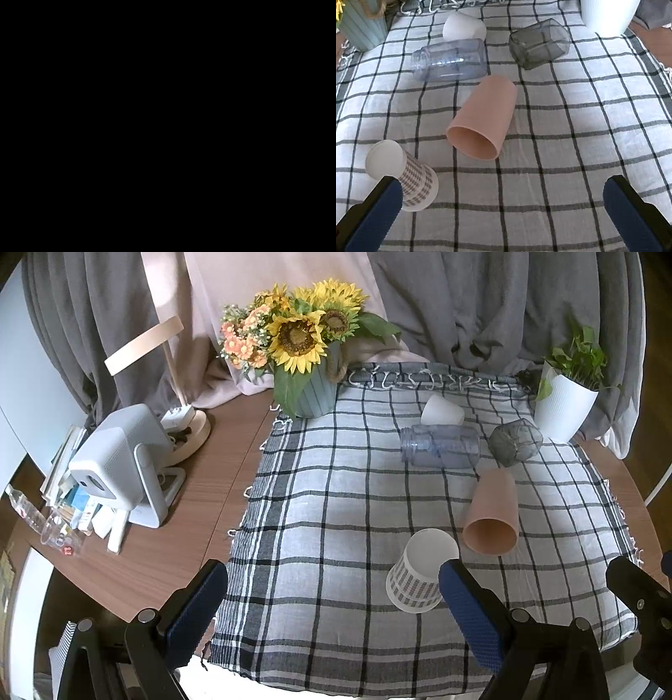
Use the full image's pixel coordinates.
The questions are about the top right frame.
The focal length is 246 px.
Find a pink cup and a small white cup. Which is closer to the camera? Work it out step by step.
Pink cup: pixel (485, 112), depth ≈ 30.8 cm
Small white cup: pixel (463, 27), depth ≈ 43.9 cm
Compare the depths: 30.8 < 43.9
Answer: pink cup
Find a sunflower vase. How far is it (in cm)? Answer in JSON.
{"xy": [364, 21], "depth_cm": 45.6}
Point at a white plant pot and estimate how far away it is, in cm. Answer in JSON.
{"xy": [612, 1], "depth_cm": 40.6}
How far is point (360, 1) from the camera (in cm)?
41.4
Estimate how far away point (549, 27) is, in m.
0.420
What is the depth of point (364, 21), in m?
0.456
